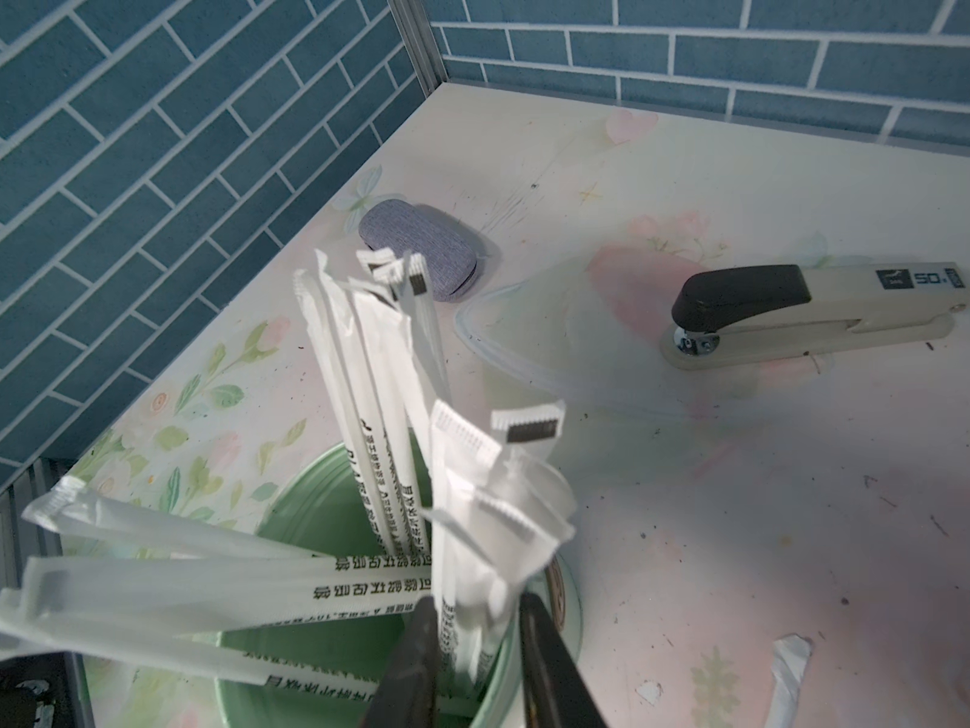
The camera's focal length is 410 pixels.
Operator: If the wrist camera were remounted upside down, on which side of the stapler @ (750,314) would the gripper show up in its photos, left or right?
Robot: right
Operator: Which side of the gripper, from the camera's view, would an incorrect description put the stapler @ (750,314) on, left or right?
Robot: left
